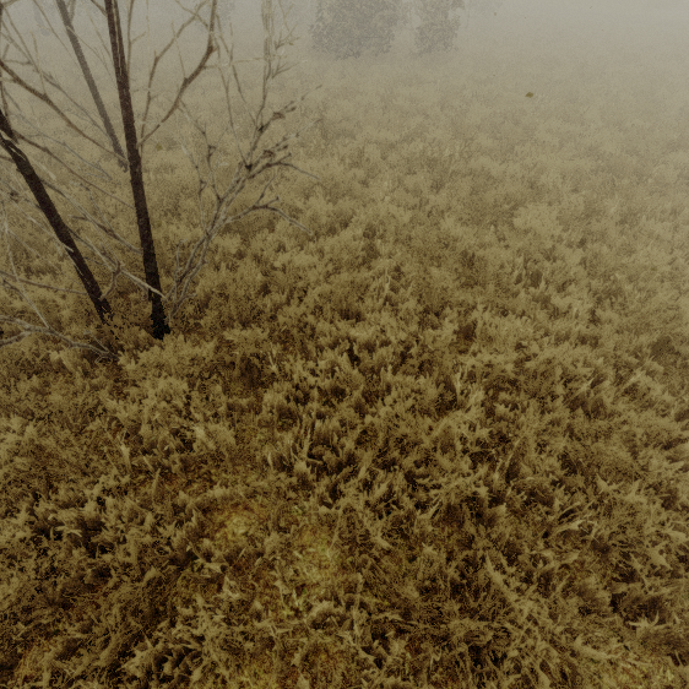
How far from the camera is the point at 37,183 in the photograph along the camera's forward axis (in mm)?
3361

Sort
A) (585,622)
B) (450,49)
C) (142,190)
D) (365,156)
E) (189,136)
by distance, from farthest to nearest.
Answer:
(450,49) > (189,136) > (365,156) > (142,190) > (585,622)

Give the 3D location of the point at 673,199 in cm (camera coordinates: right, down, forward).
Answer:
(592, -262, 707)

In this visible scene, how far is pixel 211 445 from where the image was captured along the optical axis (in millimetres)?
3341

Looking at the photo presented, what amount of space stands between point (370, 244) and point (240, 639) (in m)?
5.34

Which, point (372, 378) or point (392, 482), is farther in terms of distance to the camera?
point (372, 378)

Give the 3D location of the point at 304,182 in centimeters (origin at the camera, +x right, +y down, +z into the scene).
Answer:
(-71, -289, 695)

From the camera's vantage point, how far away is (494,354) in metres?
3.80

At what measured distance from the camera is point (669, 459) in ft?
11.4

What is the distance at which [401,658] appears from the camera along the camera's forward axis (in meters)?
2.44

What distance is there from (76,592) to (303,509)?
1.68 metres

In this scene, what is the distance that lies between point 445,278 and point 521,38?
24.1 meters

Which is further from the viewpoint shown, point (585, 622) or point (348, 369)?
point (348, 369)

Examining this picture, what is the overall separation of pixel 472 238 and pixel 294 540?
4884 mm

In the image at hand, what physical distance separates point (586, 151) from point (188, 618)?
1109 cm

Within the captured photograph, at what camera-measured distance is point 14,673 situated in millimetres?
2559

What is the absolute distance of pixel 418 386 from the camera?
4.03m

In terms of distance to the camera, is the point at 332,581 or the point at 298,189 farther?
the point at 298,189

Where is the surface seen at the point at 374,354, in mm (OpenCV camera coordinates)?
(316, 108, 4152)

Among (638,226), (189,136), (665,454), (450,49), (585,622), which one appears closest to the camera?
(585,622)

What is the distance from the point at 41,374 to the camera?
4414mm
